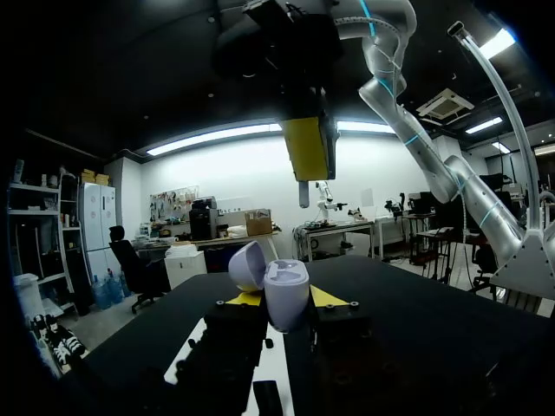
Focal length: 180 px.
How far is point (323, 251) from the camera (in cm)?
307.6
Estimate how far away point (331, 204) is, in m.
2.680
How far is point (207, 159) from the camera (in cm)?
304.6
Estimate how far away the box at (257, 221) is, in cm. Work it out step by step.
True span ≈ 33.0 cm
Opposite edges: (246, 223), (270, 220)
Apparent span = sqrt((270 - 246)^2 + (223 - 220)^2) = 24 px
Distance = focal length * true span / apparent span = 180 * 33.0 / 24 = 247.5 cm
